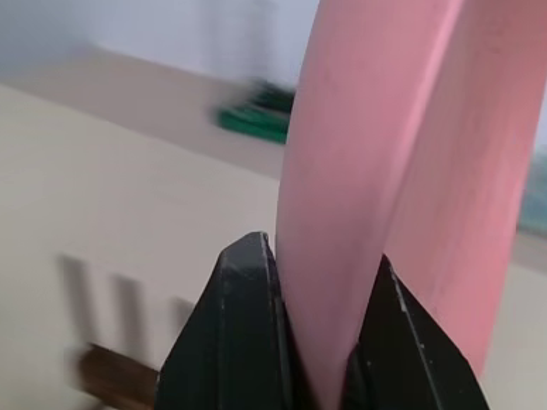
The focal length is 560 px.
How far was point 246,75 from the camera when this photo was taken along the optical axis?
2.522 ft

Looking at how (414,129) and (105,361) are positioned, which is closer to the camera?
(414,129)

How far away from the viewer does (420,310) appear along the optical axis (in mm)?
70

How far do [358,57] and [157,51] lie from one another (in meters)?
0.825

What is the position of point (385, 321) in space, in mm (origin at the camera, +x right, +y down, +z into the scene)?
(13, 14, 67)

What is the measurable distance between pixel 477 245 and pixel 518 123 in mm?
42

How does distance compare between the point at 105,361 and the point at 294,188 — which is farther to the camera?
the point at 105,361

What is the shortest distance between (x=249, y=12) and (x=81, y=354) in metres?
0.521

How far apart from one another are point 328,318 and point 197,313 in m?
0.016

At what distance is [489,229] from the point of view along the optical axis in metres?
0.192

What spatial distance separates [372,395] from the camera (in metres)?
0.059

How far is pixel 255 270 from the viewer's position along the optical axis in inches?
2.90

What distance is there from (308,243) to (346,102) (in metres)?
0.017

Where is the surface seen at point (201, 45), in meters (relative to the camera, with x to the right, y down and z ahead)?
(-0.103, -0.226, 0.792)

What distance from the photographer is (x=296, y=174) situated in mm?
69

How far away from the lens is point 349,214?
0.062 metres

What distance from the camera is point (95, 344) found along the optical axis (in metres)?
0.345

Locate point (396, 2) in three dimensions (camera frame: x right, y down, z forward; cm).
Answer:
(1.3, -2.2, 6.1)

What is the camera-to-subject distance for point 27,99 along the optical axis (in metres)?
0.736
